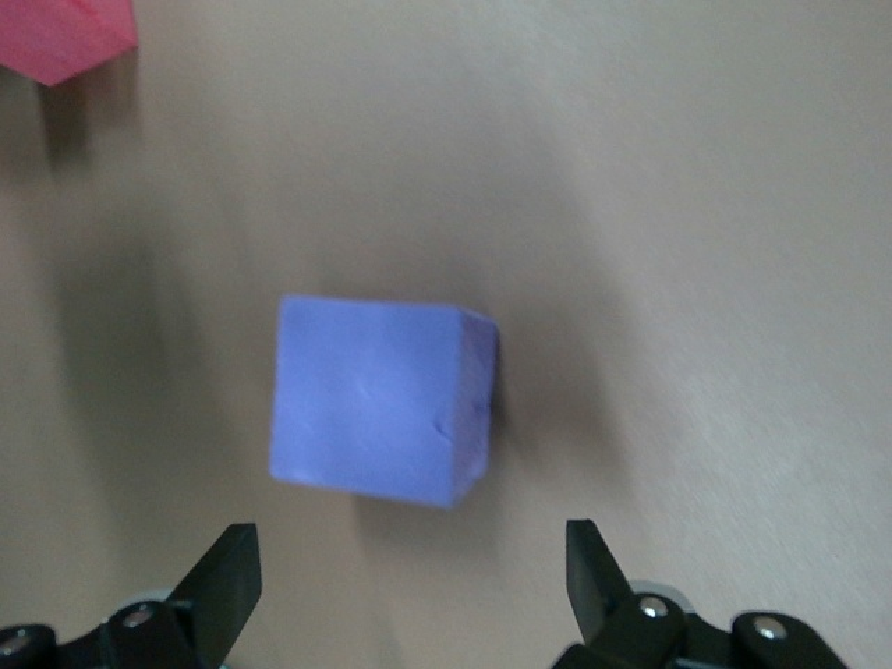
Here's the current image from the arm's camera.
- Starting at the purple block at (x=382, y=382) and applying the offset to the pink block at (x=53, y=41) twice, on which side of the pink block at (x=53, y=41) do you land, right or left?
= left
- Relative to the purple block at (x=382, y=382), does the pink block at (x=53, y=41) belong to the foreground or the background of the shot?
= the background
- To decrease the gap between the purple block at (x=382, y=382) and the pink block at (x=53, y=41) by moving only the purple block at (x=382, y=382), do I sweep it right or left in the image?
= left
